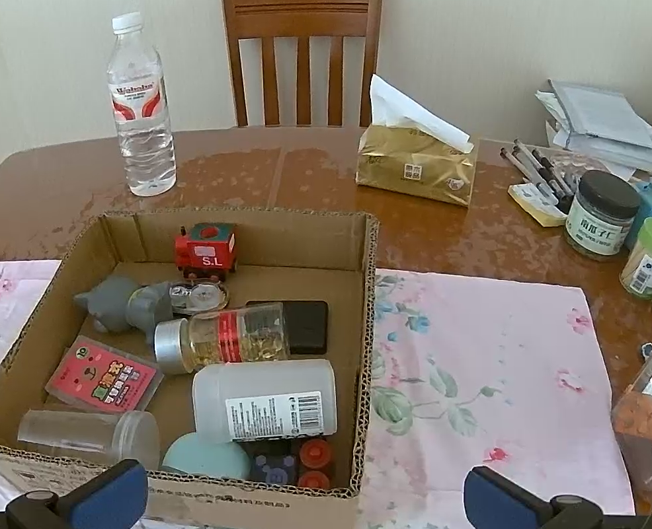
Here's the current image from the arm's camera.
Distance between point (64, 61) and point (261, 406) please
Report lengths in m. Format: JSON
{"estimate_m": 1.369}
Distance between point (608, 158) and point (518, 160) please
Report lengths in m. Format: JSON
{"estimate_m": 0.522}
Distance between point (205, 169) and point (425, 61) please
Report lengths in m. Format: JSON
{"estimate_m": 0.853}
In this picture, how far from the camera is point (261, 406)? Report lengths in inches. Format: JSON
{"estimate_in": 10.5}
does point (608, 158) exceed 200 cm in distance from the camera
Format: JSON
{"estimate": false}
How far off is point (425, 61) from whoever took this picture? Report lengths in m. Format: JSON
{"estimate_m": 1.219}
